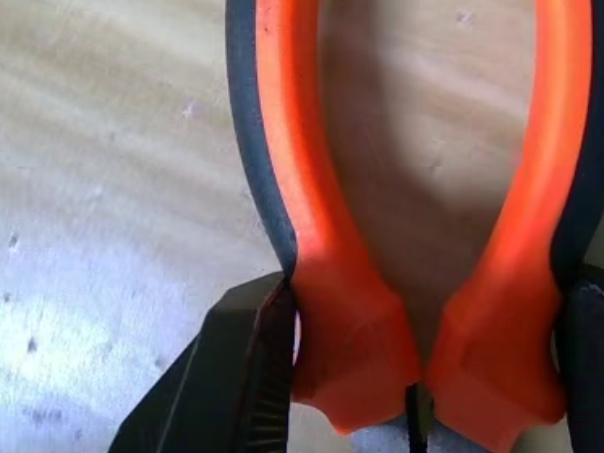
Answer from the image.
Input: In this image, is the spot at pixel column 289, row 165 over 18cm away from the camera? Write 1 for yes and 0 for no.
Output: 0
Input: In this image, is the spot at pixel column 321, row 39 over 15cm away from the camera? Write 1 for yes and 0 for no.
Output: 0
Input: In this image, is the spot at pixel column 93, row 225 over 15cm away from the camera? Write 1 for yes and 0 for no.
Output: 0
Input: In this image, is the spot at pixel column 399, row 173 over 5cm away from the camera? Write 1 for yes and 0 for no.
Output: 1
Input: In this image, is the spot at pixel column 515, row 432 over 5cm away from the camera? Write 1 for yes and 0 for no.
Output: 1
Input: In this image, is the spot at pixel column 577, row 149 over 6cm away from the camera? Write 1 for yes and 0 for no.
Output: 1
